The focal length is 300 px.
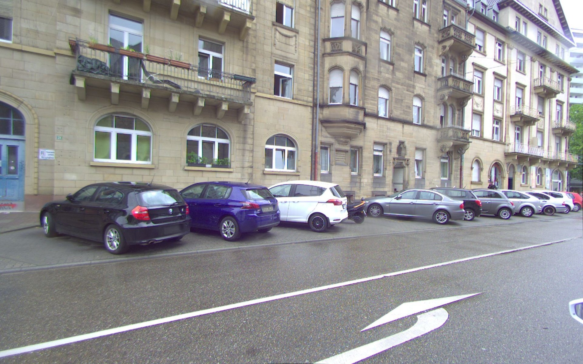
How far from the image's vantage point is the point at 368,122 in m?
19.0

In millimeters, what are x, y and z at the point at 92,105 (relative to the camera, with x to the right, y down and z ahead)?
(-7389, -2782, 10958)

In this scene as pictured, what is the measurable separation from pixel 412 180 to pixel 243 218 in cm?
1694

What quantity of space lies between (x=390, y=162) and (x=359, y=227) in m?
10.3

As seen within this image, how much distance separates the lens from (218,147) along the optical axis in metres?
16.9

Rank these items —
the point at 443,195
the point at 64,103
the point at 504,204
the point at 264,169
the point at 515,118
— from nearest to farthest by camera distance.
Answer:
the point at 64,103 → the point at 443,195 → the point at 264,169 → the point at 504,204 → the point at 515,118

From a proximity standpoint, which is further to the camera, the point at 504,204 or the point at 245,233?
the point at 504,204

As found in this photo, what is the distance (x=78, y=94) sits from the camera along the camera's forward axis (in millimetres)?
10532

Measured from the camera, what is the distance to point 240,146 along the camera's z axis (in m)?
14.1

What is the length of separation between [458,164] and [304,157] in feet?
49.8

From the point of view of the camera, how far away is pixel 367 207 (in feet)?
37.6

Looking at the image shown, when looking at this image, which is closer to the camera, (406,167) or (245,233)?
(245,233)

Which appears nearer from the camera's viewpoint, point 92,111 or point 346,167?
point 92,111

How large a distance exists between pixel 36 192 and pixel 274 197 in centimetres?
874

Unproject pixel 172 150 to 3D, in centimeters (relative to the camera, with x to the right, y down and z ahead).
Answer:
(-504, -136, 1246)

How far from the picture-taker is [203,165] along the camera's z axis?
13052mm

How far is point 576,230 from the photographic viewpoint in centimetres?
1130

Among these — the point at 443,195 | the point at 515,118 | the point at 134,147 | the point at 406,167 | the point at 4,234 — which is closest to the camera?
the point at 4,234

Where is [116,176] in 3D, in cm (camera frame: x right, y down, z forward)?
(-676, -26, 1141)

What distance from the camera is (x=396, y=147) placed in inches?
857

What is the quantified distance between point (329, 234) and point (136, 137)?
8.80 meters

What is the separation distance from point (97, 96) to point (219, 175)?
5345 millimetres

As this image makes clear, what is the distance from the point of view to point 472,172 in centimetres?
2613
